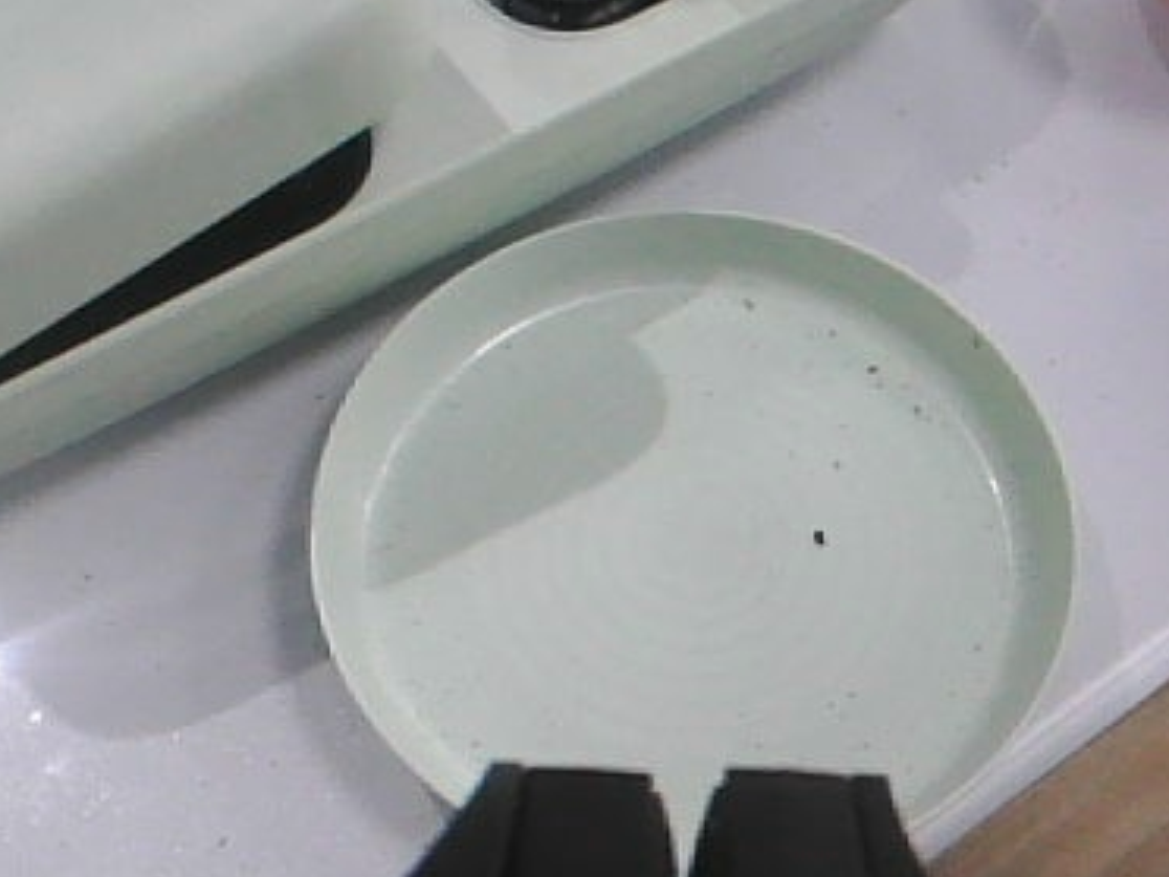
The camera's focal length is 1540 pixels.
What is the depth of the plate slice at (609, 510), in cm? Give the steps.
Physical span ≈ 18.4 cm
Opposite edges: (327, 449), (1067, 611)
Span in pixels = sqrt((1067 - 327)^2 + (611 - 449)^2) = 758 px
Distance = focal length * physical span / span in pixels = 1540 * 18.4 / 758 = 37.4 cm
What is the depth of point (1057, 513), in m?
0.382
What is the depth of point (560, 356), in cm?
40.8
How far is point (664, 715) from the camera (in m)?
0.364
